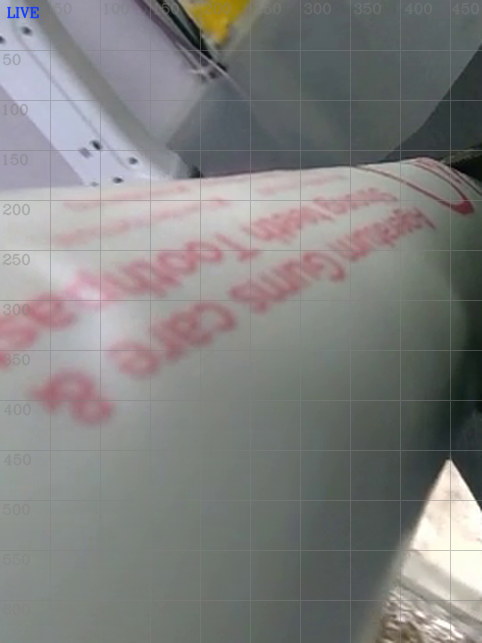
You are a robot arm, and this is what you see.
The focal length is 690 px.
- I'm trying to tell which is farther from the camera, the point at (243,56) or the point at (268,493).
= point at (243,56)
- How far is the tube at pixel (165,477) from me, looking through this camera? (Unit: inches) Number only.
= 1.8
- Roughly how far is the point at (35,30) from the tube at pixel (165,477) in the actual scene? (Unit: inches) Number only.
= 17.3
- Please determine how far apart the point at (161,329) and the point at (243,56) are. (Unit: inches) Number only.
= 33.5
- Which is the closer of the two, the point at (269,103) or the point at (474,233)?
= point at (474,233)
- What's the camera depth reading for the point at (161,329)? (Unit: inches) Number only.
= 2.0
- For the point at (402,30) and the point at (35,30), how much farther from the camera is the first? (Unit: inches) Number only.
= 10.6
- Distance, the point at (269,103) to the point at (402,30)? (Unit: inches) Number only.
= 6.6
